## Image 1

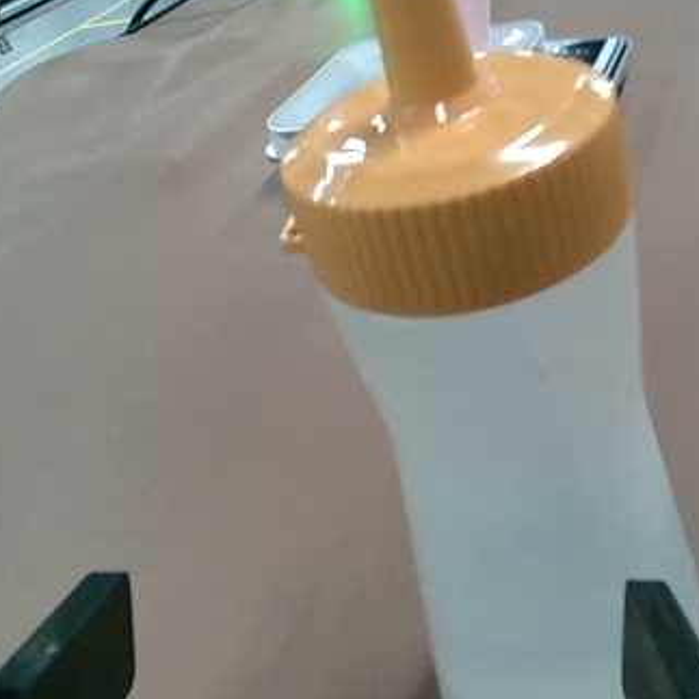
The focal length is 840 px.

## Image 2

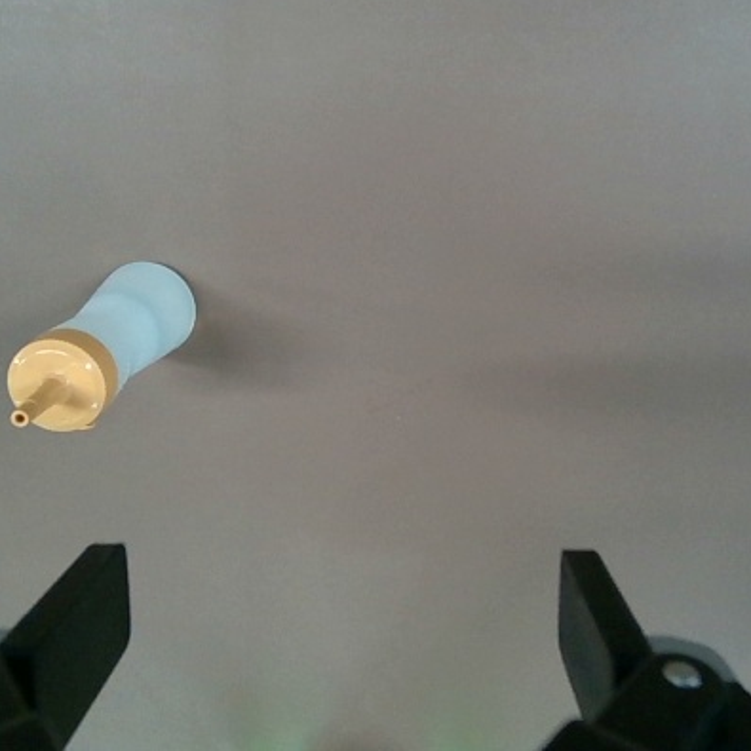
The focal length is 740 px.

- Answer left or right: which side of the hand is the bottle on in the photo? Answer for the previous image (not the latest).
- Right.
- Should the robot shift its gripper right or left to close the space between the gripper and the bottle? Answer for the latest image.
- Left.
